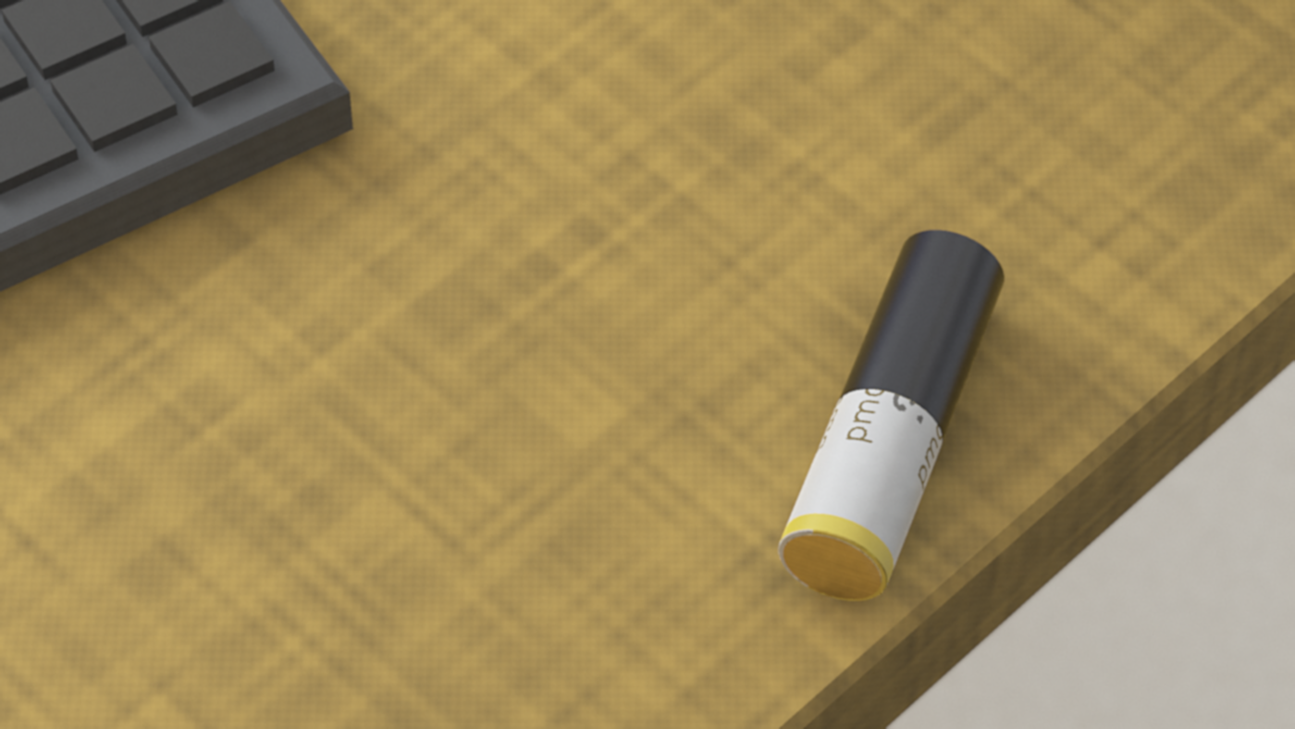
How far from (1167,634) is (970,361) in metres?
0.975

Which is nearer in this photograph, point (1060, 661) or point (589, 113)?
point (589, 113)

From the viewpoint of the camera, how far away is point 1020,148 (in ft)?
2.074

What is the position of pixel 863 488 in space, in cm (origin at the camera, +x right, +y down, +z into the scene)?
(3.4, 2.0, 56.7)

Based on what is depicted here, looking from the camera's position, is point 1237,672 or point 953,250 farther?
point 1237,672

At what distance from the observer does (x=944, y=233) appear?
0.597m

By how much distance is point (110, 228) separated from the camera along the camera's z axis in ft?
2.011

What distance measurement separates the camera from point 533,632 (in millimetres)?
572

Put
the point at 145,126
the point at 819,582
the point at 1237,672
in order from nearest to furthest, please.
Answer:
1. the point at 819,582
2. the point at 145,126
3. the point at 1237,672

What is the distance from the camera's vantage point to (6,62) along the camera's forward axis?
0.619 metres

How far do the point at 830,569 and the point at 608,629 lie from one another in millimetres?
37

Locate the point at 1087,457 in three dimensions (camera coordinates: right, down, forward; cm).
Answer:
(7.3, 1.5, 59.3)

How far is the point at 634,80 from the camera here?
2.102 feet

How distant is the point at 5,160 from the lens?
23.87 inches

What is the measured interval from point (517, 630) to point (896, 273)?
0.089 meters

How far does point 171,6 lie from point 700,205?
0.099m

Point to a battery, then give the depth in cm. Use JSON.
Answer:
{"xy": [892, 416], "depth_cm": 57.5}

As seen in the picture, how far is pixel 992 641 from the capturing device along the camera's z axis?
154.0 cm
